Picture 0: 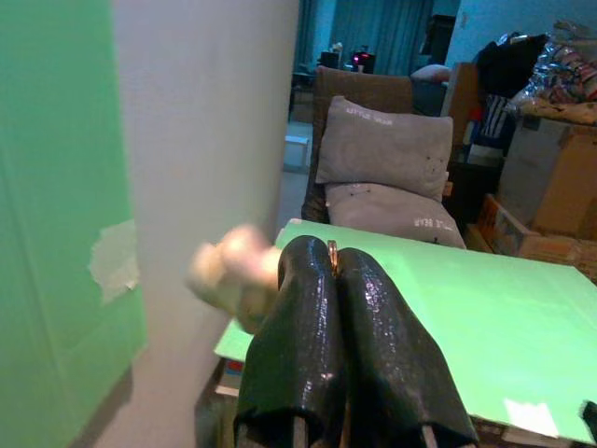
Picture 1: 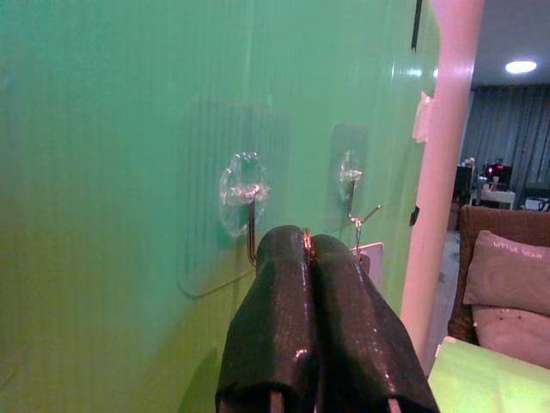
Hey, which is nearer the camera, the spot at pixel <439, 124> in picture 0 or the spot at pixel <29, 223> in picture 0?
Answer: The spot at pixel <29, 223> in picture 0
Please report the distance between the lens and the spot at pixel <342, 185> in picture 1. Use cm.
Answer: Roughly 19.8 centimeters
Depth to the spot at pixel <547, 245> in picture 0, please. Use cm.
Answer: Roughly 114.0 centimeters
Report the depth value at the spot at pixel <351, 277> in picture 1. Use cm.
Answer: Roughly 7.4 centimeters
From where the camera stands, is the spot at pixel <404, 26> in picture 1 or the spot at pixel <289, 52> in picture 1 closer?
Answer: The spot at pixel <289, 52> in picture 1
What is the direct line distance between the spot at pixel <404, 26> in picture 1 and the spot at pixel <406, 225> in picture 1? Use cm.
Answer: Roughly 19.1 centimeters
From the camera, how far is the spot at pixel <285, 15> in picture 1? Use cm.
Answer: Roughly 13.0 centimeters
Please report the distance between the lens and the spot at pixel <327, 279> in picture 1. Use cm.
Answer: Roughly 7.5 centimeters
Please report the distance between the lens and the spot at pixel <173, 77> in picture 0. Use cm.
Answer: Roughly 32.5 centimeters
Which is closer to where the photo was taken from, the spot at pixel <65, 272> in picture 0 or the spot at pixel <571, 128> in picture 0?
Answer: The spot at pixel <65, 272> in picture 0
